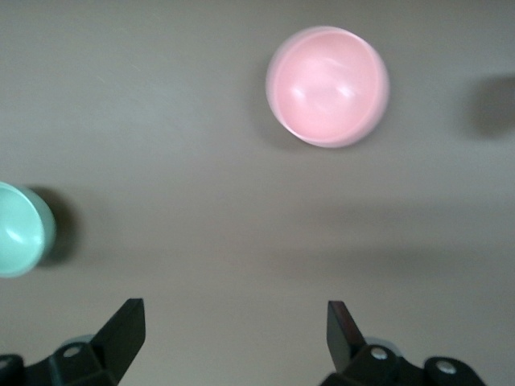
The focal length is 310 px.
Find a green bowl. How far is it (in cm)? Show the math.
Pixel: (27, 223)
Edges: (27, 189), (27, 271)
Size in pixels = 271 - 189 = 82 px
Actual size ≈ 12.2 cm
Depth = focal length × actual size / size in pixels = 310 × 12.2 / 82 = 46.1 cm
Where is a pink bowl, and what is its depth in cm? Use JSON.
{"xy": [327, 88], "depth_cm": 41.5}
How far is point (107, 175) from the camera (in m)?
0.472
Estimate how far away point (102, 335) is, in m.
0.116
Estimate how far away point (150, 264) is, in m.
0.483
